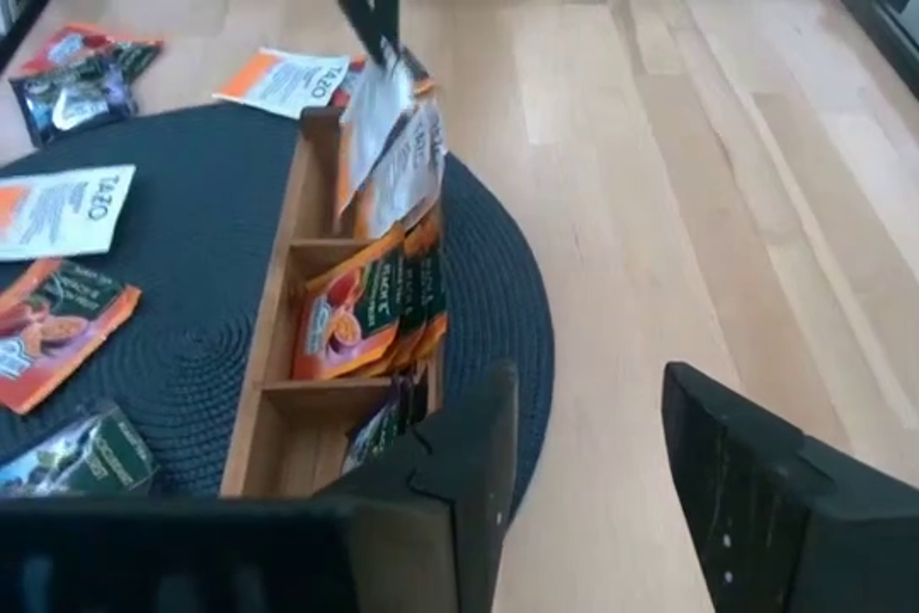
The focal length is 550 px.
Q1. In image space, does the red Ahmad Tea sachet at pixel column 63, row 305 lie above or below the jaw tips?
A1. Above

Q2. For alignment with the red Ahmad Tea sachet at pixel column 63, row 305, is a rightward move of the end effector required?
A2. No

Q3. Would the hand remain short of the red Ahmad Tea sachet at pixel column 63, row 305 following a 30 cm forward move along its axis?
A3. No

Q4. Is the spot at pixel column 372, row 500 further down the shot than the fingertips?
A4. Yes

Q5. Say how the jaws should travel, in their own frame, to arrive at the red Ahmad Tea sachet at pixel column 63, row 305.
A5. Left 26.7 cm, then down 4.8 cm, then forward 17.5 cm

